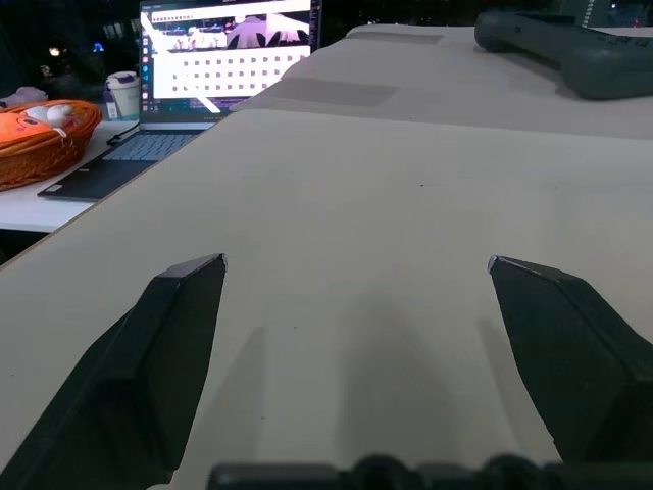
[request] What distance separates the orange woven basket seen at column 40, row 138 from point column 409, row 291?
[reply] 612 millimetres
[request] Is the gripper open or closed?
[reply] It is open.
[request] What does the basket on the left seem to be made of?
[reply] It seems to be made of woven wicker or a similar material.
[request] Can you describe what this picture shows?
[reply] Two dark gripper fingers reach over a mostly bare pale tabletop, with a laptop, a cup and a woven basket off to the upper left and a dark grey object at the upper right.
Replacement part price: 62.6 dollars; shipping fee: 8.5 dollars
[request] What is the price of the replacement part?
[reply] The replacement part costs 62.6 dollars.
